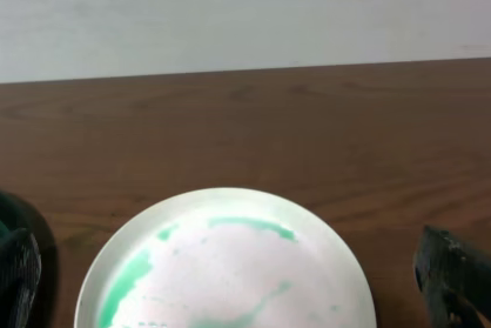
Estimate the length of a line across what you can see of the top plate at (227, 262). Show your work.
True size ≈ 18.3 cm
Edges: (94, 260), (356, 260)
Size in pixels = 356 − 94 = 262 px
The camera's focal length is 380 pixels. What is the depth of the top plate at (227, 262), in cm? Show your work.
Distance = focal length × true size ÷ size in pixels = 380 × 18.3 ÷ 262 = 26.5 cm
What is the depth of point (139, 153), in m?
0.44
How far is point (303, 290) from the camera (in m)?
0.26
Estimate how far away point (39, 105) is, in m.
0.56
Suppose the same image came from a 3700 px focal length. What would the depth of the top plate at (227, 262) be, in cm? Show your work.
Distance = focal length × true size ÷ size in pixels = 3700 × 18.3 ÷ 262 = 258.4 cm
